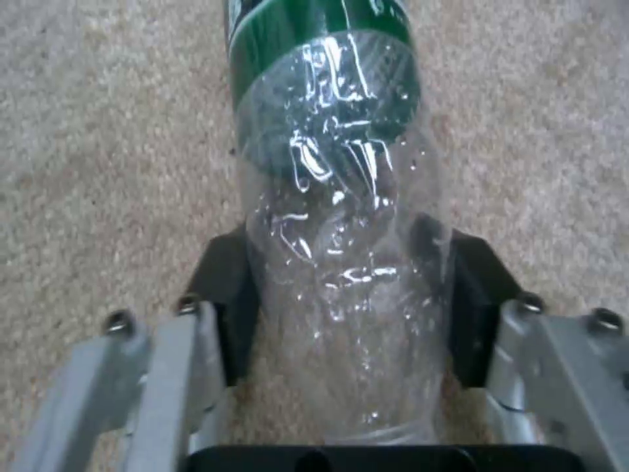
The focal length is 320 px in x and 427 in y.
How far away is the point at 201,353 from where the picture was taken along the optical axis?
0.263ft

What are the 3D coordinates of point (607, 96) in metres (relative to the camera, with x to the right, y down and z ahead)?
(0.156, -0.054, 0.173)

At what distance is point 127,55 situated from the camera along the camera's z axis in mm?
171

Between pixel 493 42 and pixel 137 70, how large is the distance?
0.196 meters

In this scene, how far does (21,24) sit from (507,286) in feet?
0.821

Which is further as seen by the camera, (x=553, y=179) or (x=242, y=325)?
(x=553, y=179)

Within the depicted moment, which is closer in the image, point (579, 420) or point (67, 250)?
point (579, 420)

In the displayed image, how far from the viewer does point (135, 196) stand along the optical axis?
14.7 centimetres

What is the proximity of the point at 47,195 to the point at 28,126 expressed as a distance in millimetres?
33

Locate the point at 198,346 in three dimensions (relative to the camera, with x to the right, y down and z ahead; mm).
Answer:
(-29, 21, 78)

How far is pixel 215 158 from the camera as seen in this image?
0.155 m

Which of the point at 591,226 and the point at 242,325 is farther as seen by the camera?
the point at 591,226

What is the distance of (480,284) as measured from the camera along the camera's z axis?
9.3 cm

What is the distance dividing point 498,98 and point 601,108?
0.181 ft

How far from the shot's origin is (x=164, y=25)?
0.178 meters

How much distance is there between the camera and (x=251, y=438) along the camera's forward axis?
0.122 meters

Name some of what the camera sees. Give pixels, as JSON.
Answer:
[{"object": "clear bottle", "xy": [334, 216]}]

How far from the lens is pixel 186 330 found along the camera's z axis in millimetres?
77
